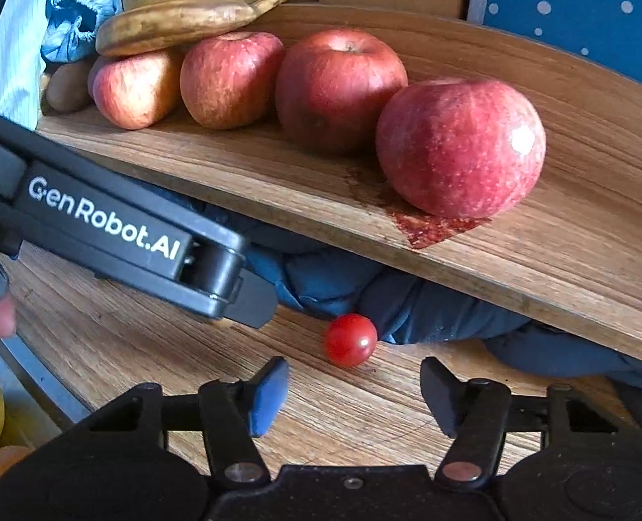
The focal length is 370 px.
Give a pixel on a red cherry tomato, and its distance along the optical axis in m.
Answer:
[351,346], 0.170 m

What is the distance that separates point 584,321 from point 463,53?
148mm

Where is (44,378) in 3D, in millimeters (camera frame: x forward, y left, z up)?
(157, 156, -62)

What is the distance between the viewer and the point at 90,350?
0.616ft

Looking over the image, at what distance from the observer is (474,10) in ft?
0.53

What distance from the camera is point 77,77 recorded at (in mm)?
261

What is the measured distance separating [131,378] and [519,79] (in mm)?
262

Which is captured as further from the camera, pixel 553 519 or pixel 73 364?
pixel 73 364

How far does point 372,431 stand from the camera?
15.6 centimetres

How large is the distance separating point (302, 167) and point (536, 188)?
12.1 centimetres

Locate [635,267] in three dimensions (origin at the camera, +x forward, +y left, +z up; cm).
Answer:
(12.7, -14.5, -0.2)

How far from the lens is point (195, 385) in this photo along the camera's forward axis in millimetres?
174

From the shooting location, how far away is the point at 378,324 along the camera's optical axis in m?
0.18

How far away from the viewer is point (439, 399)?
0.331 ft

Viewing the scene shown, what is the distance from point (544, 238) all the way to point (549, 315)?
37mm

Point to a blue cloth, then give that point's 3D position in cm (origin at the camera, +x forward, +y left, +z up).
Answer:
[399, 300], at (17.3, -3.7, -1.9)

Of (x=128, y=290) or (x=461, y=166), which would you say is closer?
(x=461, y=166)

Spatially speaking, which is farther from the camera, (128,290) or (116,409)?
(128,290)

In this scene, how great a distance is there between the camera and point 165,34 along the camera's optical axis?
165 millimetres
